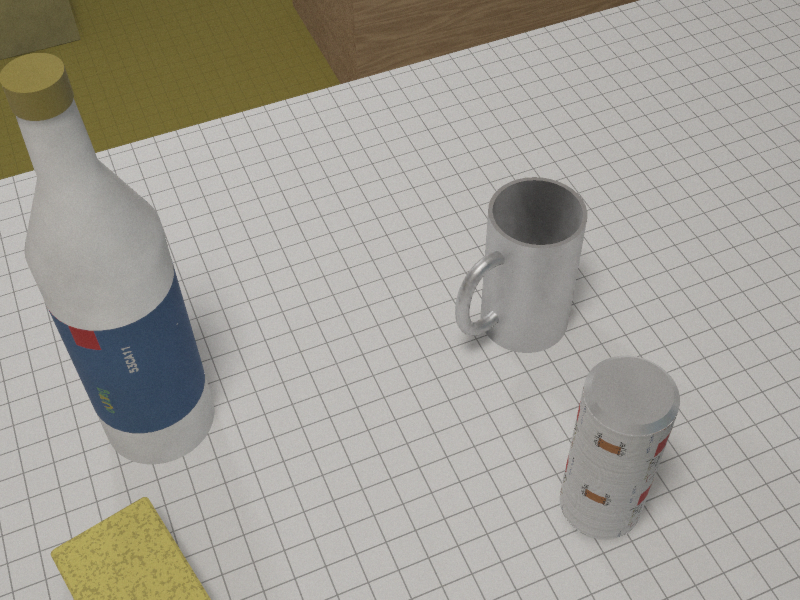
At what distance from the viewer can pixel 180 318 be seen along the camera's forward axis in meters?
0.61

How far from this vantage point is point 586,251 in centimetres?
80.0

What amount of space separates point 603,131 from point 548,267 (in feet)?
0.89

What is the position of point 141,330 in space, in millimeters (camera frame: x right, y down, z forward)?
(-149, 18, 580)

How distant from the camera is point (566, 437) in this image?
692 mm

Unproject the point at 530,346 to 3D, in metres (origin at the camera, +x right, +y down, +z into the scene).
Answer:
(0.095, 0.034, 0.732)

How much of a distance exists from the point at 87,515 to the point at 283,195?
31.4cm

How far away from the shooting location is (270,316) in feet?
2.51

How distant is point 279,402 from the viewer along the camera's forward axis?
715 mm

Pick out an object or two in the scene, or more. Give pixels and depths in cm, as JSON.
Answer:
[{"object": "bottle", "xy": [107, 277], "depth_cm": 54.0}]

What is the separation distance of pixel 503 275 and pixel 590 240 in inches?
6.00

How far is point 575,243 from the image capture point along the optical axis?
0.66 m

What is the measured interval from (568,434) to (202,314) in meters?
0.29

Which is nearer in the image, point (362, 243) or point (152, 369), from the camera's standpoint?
point (152, 369)

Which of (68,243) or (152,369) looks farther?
(152,369)

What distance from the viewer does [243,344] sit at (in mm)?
748

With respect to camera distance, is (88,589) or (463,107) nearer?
(88,589)

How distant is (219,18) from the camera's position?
7.286 feet
